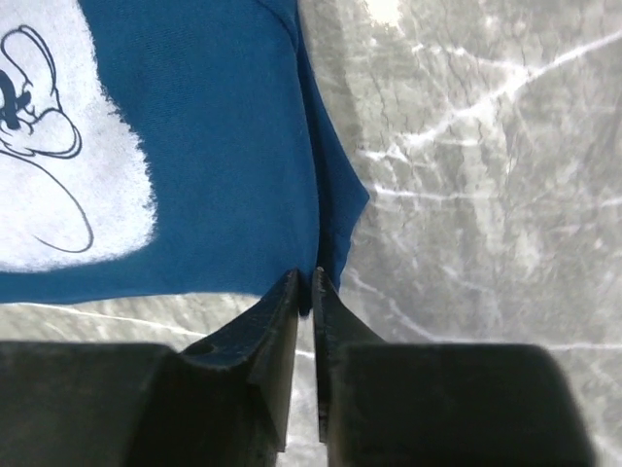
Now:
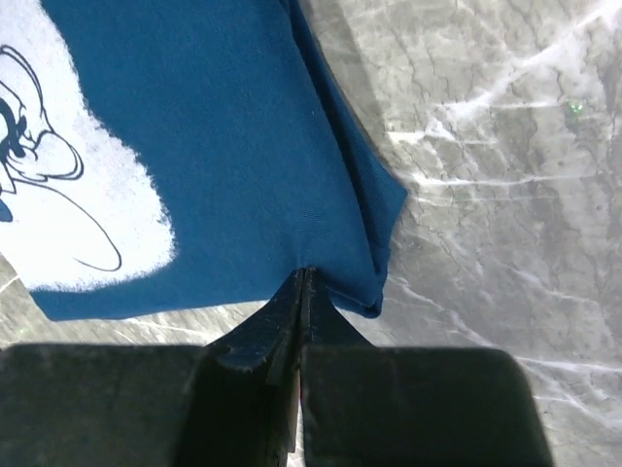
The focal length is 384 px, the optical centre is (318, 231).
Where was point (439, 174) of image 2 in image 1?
[393, 186]
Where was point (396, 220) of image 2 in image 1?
[356, 221]
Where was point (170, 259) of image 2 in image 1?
[145, 243]
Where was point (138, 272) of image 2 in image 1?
[107, 255]
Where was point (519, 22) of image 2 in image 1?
[458, 85]
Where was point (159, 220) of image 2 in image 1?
[145, 205]
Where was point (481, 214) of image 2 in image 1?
[420, 219]
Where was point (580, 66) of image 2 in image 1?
[493, 121]
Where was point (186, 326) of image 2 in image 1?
[135, 316]
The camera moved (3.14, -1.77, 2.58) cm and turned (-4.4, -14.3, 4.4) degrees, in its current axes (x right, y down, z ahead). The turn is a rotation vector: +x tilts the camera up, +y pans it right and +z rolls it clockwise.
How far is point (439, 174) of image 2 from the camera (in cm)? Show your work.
In image 1: (393, 186)
Lens distortion: small
Without the rotation = (393, 186) rotated by (4.4, 14.3, -4.4) degrees = (496, 140)
Disparity in x = 496 - 439 = 57 px
Pixels from centre = 496 - 318 = 178 px
Depth = (focal length * move right - pixels from centre * move ahead) / disparity = (384 * 3.14 - 178 * 2.58) / 57 = (1205.76 - 459.24) / 57 = 746.52 / 57 = 13.1 cm
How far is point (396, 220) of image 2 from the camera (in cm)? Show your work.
In image 1: (356, 221)
Lens distortion: small
Without the rotation = (356, 221) rotated by (4.4, 14.3, -4.4) degrees = (456, 183)
Disparity in x = 456 - 396 = 60 px
Pixels from centre = 456 - 318 = 138 px
Depth = (focal length * move right - pixels from centre * move ahead) / disparity = (384 * 3.14 - 138 * 2.58) / 60 = (1205.76 - 356.04) / 60 = 849.72 / 60 = 14.2 cm
